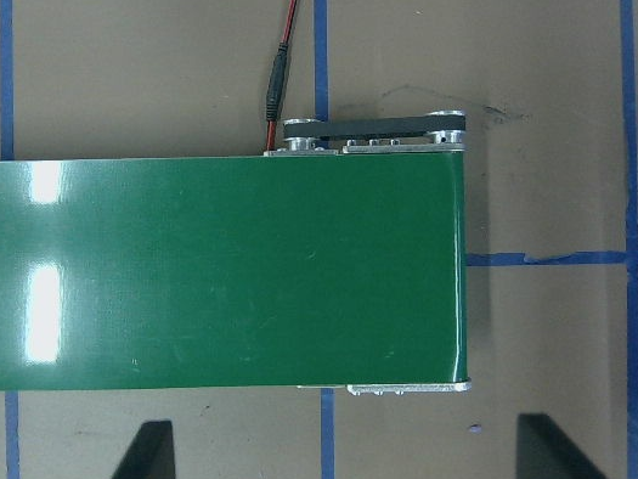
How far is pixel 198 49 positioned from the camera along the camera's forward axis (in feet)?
1.392

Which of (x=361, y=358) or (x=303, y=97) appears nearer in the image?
(x=361, y=358)

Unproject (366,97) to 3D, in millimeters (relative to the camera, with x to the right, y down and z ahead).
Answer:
(36, -109, 430)

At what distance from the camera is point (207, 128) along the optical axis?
42.7 cm

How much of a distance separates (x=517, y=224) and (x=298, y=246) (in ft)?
0.596

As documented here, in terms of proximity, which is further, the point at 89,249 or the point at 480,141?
the point at 480,141

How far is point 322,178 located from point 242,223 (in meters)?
0.060

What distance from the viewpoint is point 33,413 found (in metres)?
0.434

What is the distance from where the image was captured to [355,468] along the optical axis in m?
0.444

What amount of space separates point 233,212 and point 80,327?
0.125 m

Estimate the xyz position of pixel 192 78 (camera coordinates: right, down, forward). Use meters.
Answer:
(-0.097, -0.124, 0.425)

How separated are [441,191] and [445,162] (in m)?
0.019

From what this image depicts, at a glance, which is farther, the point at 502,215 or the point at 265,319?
the point at 502,215

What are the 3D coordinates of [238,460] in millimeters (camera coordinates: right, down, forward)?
(-62, 171, 441)

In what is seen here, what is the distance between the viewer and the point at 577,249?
17.37 inches

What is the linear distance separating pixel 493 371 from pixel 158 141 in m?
0.314

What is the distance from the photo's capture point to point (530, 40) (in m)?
0.432

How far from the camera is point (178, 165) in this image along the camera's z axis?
14.28 inches

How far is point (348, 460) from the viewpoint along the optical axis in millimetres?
443

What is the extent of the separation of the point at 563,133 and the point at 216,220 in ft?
0.900

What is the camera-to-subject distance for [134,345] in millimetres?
366
